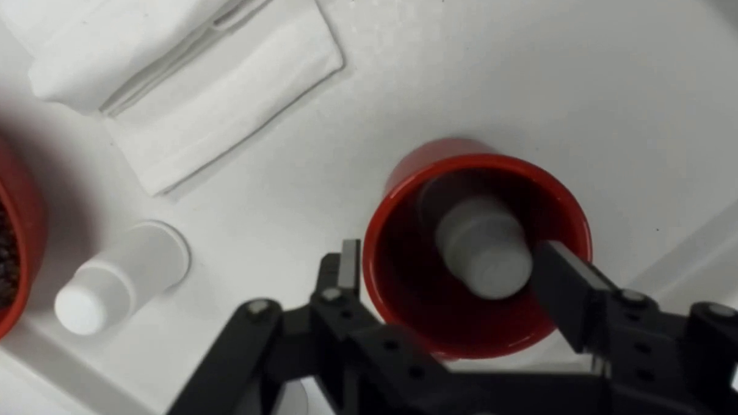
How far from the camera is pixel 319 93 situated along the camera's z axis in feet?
0.808

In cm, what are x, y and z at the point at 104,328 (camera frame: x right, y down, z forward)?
(-13.0, 5.9, 21.8)

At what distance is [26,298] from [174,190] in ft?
0.318

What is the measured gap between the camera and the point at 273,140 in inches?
10.07

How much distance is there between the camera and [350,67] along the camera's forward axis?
24.1cm

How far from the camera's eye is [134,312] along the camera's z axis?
23.7 centimetres

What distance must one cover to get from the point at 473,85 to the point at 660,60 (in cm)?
9.2

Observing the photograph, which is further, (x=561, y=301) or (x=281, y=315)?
(x=561, y=301)

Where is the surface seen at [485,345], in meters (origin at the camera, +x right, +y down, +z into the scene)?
(0.051, 0.061, 0.197)

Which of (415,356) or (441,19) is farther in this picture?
(441,19)

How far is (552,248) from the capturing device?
0.157m

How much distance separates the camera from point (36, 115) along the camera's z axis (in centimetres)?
26.4

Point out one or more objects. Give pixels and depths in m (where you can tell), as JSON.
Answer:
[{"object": "white shaker", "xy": [125, 276], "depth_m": 0.228}, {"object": "red cup", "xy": [432, 154]}]

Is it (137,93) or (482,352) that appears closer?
(482,352)

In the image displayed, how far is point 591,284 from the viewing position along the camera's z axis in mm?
133

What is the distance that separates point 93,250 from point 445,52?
0.250 metres

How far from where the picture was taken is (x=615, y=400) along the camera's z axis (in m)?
0.079

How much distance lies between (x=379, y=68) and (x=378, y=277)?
0.115 metres
